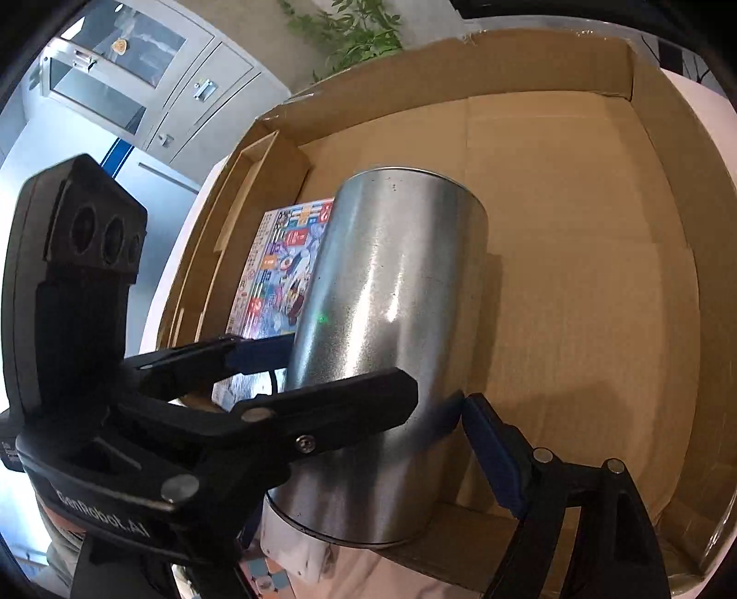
In three-dimensional space, how far apart are the point at (377, 475) and the point at (201, 174)?
Answer: Roughly 1.386 metres.
Seen from the camera, which is farther off, the point at (256, 129) or the point at (209, 108)?
Answer: The point at (209, 108).
Work out how far the point at (201, 174) is from the camera's viewpoint.
Answer: Roughly 1.007 metres from the viewpoint.
Would you say the point at (184, 130) is behind the point at (377, 475), depth-wise, from the camera's view? (Y/N)
Answer: Y.
camera to the point at (228, 99) distance pls
Answer: Close to 0.567 metres.
Check whether the distance from the camera to the point at (195, 232) exceeds 0.66 metres. (Y/N)
Answer: N.
What's the as-the-crow-flies distance from the point at (256, 129) to the point at (228, 99)?
Answer: ~0.503 metres
dist the point at (209, 108) to the point at (195, 232)?
Answer: I get 0.694 metres.
